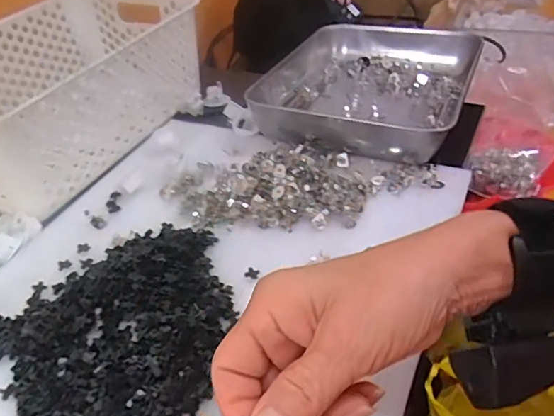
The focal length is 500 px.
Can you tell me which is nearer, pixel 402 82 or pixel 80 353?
pixel 80 353

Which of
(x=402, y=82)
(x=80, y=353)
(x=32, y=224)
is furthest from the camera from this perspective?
(x=402, y=82)

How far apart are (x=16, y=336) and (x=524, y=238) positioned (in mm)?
314

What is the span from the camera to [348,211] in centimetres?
40.2

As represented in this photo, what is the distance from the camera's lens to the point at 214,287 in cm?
35.2

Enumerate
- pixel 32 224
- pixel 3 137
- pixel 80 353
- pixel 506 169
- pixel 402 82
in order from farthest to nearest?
pixel 506 169 > pixel 402 82 > pixel 32 224 > pixel 3 137 > pixel 80 353

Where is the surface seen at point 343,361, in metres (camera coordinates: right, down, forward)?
(0.026, 0.061, 0.201)

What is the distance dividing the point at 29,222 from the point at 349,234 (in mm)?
271

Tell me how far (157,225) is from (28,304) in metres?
0.112

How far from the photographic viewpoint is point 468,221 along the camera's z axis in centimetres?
24.3

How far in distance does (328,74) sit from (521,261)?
44.0cm

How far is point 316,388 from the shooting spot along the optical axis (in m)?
0.202

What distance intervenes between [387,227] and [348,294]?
19.4 centimetres

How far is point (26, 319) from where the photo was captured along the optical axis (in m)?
0.344

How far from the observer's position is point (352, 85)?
0.615m

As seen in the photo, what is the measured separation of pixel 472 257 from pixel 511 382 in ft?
0.213

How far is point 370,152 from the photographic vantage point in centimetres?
46.2

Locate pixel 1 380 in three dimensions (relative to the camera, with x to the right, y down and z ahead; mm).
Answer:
(-173, 109, 309)

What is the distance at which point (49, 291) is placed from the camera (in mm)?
365

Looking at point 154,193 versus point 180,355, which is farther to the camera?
point 154,193

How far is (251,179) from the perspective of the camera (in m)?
0.424

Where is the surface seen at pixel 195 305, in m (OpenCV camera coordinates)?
(-0.055, 0.065, 0.335)
